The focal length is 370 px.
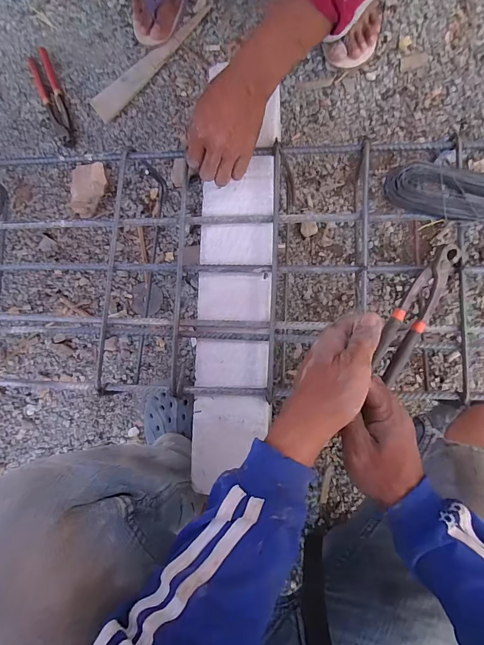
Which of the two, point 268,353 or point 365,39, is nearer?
point 268,353

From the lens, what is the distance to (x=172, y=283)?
72.4 centimetres

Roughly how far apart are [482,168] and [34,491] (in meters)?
0.83

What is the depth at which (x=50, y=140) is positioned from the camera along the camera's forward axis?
30.21 inches

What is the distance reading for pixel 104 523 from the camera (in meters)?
0.29

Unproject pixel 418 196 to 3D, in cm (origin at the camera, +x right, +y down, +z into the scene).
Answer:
(21.1, -15.0, 44.1)

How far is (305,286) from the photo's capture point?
69.8cm

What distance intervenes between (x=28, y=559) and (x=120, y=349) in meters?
0.49

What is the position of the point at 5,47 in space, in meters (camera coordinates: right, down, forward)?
(-0.510, -0.593, 0.796)

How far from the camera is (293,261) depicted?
703 millimetres

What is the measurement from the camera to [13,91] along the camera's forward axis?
2.598 feet

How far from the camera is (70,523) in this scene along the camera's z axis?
267 mm

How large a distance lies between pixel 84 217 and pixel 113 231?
0.07 meters

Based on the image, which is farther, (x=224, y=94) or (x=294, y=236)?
(x=294, y=236)

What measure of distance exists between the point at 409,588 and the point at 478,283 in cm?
50.9

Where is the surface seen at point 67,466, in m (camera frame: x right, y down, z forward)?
(-0.150, 0.124, 0.318)

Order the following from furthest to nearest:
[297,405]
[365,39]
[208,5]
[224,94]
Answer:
[208,5] → [365,39] → [224,94] → [297,405]

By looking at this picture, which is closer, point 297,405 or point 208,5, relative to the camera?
point 297,405

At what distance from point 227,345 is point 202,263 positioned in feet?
0.39

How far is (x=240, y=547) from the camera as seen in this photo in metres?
0.26

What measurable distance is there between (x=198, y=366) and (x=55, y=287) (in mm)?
427

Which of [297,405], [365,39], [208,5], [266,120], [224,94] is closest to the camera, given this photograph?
[297,405]

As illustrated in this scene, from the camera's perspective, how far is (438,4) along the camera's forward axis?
690 millimetres
